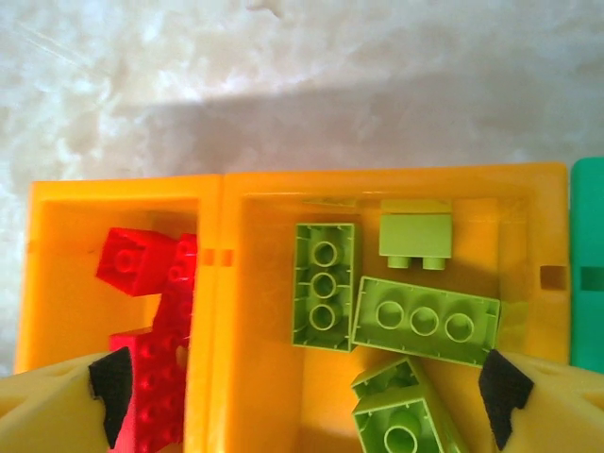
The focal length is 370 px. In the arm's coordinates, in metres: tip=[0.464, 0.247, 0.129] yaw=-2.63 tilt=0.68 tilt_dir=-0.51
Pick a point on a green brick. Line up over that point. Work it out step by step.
Green brick: pixel (413, 320)
Going straight down, the gripper lands at: (377, 324)
Offset right in the image ≈ 0.016 m
Offset up in the image ≈ 0.001 m
Image right, in the arm's axes = (cos(yaw), sin(yaw)) = (cos(-2.63), sin(-2.63)) = (-0.872, -0.490)
Image up, in the arm's axes = (-sin(yaw), cos(yaw)) = (0.490, -0.872)
Move = offset right × image right + offset up × image up = 0.016 × (-0.872, -0.490) + 0.001 × (0.490, -0.872) = (-0.013, -0.009) m
Target = tip + move = (0.464, 0.247) + (-0.013, -0.009) = (0.451, 0.238) m
Length of the move = √((-0.013)² + (-0.009)²) = 0.016 m
Lined up before the move (within 0.02 m)? 0.016 < 0.02, so yes
